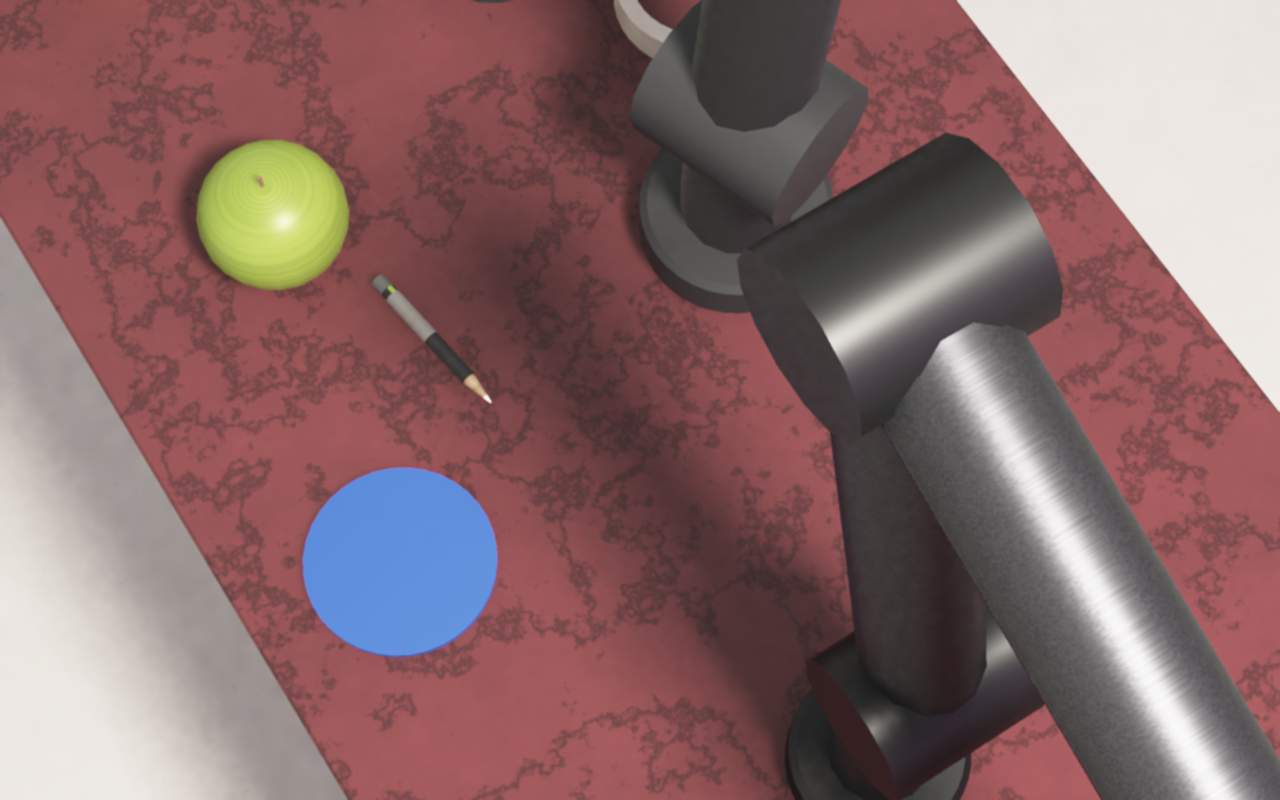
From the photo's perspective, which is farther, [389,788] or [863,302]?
[389,788]

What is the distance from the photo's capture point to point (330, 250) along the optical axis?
1151mm

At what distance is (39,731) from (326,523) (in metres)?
0.72

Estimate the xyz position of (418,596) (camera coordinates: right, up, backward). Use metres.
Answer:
(-0.117, -0.104, -1.129)

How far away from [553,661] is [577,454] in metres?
0.12

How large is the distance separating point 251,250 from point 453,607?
21.8 centimetres

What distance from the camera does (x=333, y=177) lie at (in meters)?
1.15

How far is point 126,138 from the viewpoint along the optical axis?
122.1 centimetres

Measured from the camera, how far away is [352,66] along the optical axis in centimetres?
123.7

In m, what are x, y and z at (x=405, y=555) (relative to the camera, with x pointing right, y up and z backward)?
(-0.125, -0.083, -1.136)

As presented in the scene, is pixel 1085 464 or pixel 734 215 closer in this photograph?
pixel 1085 464

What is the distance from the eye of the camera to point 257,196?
112.7cm

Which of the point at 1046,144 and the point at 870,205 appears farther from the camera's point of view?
the point at 1046,144

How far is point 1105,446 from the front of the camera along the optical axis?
1.17 metres

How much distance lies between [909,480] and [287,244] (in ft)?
1.65

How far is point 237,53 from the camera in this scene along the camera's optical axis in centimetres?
123.9

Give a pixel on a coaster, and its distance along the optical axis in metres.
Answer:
(400, 562), 1.135 metres

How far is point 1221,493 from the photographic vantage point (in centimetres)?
115.6
